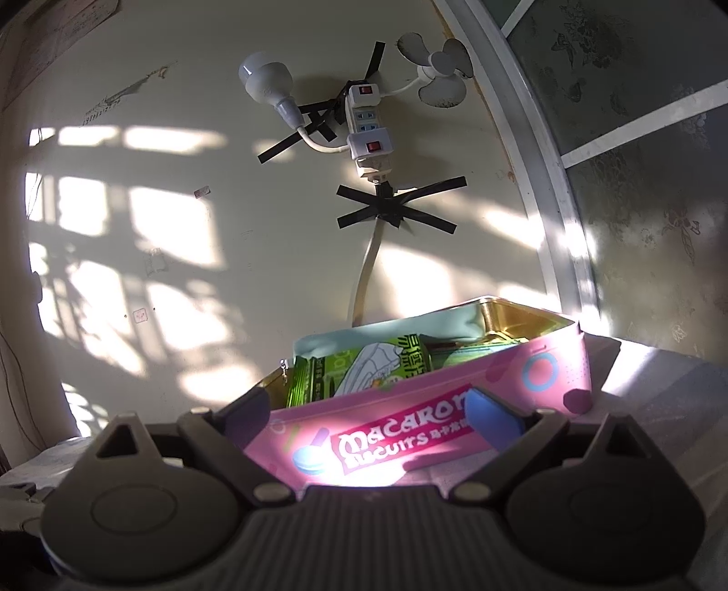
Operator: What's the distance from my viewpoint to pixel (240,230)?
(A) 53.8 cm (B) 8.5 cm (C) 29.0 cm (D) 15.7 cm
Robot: (A) 53.8 cm
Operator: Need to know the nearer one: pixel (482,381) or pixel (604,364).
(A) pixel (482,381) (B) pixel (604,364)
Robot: (A) pixel (482,381)
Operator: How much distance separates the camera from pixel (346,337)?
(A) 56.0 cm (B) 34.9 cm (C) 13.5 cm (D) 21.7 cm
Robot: (B) 34.9 cm
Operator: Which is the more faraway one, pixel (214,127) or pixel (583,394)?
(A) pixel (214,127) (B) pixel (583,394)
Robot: (A) pixel (214,127)
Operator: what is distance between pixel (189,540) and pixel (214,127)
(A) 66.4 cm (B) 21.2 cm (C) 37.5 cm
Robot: (A) 66.4 cm
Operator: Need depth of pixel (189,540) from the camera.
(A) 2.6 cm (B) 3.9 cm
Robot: (B) 3.9 cm
